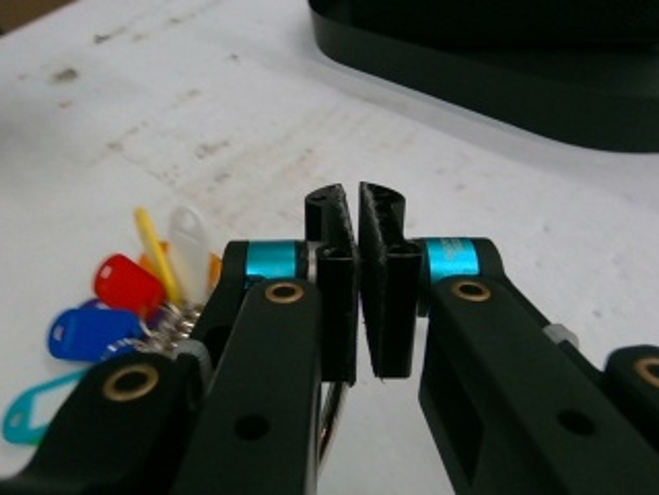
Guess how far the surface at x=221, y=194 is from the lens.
23.9 centimetres.
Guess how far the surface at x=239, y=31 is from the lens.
37.4 centimetres.
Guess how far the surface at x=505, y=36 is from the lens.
27.9 centimetres.
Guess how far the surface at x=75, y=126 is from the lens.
31.4 centimetres.
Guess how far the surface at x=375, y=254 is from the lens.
9.3 centimetres.
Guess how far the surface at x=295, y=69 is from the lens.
31.5 centimetres.
